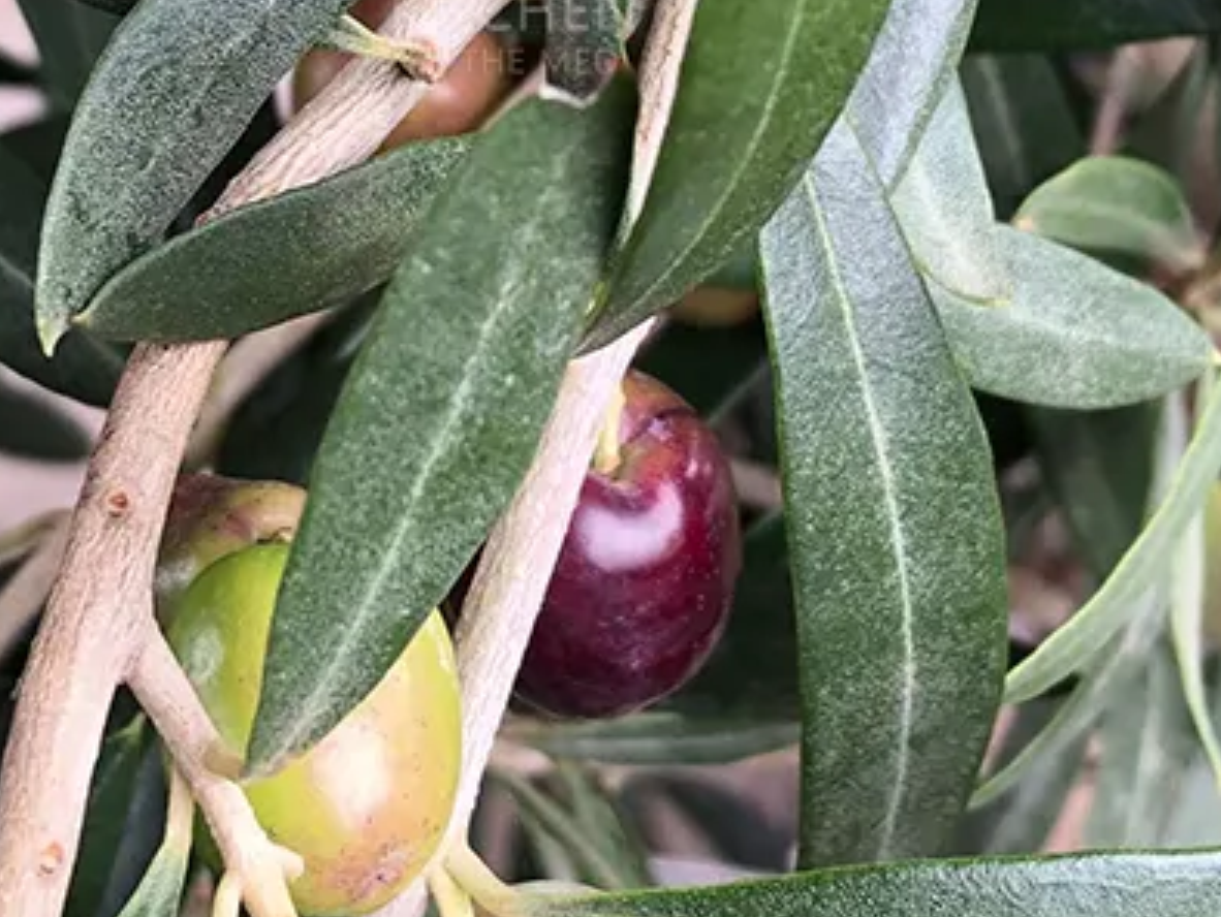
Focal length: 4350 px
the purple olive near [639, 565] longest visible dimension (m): 0.019
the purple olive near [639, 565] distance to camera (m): 0.248
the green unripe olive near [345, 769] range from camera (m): 0.218
